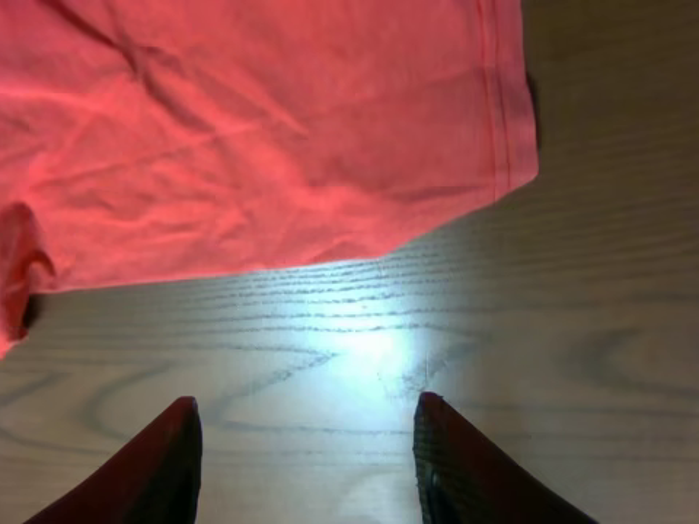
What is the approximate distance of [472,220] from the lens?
0.247m

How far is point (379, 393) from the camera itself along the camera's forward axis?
298 mm

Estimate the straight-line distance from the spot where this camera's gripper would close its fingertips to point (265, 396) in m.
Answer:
0.224

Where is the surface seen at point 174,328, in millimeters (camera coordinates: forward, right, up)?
(291, -112, -42)

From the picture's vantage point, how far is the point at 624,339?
268mm

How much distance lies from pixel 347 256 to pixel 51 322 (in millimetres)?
205

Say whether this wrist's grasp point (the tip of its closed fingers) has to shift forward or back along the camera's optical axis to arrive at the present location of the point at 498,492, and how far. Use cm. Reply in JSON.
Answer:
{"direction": "back", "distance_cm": 3.3}

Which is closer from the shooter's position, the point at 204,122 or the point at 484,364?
the point at 204,122

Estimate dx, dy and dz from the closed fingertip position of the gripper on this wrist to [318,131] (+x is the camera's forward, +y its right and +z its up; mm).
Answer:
(138, -7, 99)

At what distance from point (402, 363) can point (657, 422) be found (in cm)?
14.9

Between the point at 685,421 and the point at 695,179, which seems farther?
the point at 685,421

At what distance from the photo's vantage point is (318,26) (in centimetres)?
21.4

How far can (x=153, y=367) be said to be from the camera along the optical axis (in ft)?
1.000

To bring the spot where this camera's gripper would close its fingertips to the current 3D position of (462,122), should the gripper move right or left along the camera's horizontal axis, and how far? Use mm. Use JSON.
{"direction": "right", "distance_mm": 62}

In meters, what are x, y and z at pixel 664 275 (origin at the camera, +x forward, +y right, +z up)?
(0.252, 0.157, -0.007)

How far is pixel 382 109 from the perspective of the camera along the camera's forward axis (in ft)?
0.746

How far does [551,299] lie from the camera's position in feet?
0.860

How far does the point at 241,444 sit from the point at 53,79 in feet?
0.841

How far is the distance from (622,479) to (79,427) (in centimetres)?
37.2

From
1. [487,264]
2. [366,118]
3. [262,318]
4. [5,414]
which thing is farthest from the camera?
[5,414]

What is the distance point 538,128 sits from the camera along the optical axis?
0.228m

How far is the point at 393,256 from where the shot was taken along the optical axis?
259 mm

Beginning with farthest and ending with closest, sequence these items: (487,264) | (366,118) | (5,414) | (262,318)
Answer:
1. (5,414)
2. (262,318)
3. (487,264)
4. (366,118)

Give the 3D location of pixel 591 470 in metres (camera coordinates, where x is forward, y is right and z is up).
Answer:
(0.309, 0.150, -0.130)

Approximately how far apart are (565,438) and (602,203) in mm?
149

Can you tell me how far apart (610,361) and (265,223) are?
205 millimetres
